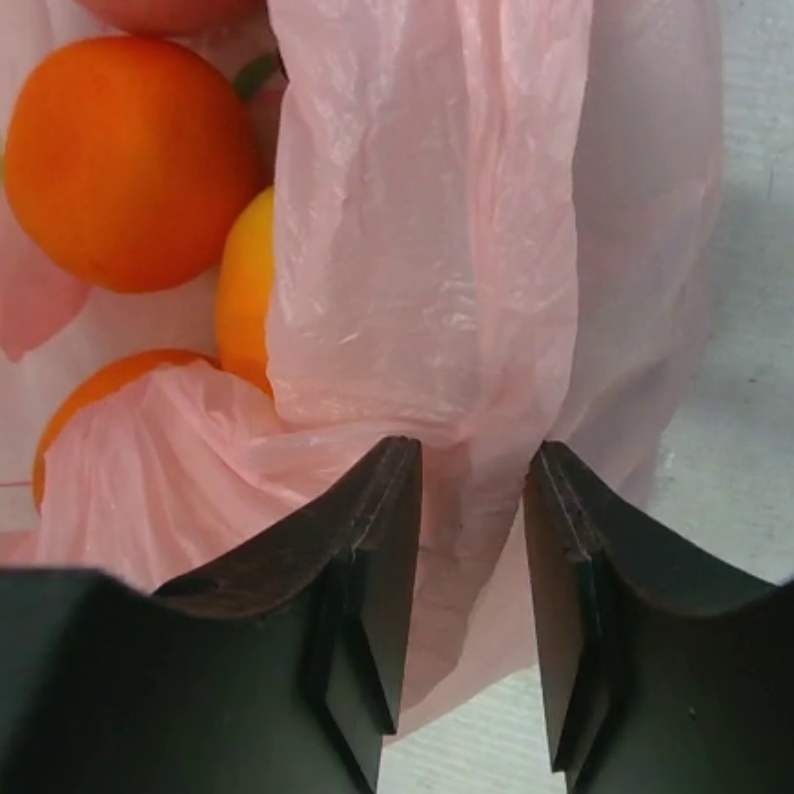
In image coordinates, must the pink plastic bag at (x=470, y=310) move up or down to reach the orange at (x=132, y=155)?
Up
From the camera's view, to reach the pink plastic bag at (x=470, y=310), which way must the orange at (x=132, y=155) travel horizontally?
Right
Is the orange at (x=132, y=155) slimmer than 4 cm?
No
